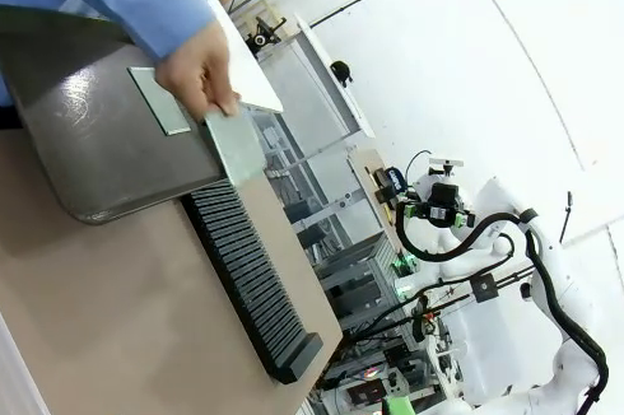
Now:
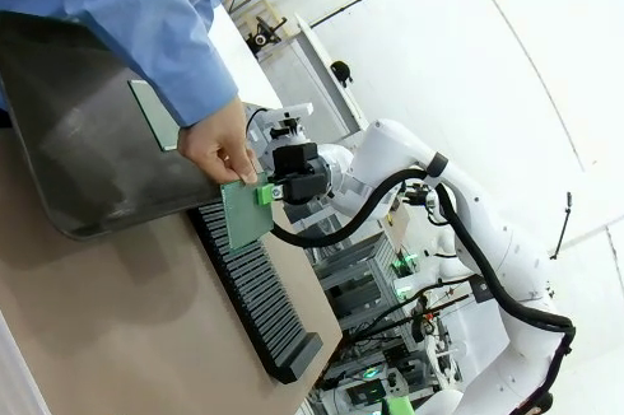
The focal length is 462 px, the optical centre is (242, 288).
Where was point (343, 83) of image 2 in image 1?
[342, 83]
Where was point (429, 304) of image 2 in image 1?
[430, 304]
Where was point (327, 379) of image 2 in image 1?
[328, 379]
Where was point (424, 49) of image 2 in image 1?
[424, 48]
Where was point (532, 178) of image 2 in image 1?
[533, 178]
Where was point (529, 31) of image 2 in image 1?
[528, 30]
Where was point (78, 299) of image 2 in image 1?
[77, 301]
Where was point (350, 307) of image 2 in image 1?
[351, 307]
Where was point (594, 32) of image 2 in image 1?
[593, 31]
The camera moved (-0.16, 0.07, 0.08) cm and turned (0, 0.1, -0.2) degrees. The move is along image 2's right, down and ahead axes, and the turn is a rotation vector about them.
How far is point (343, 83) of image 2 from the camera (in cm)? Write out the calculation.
Match in image 1: (342, 83)
Lens distortion: too large to triangulate
Depth by eye ≈ 314.4 cm
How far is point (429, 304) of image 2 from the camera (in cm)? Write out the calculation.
Match in image 1: (430, 304)
Lens distortion: too large to triangulate
Depth by eye ≈ 270.3 cm
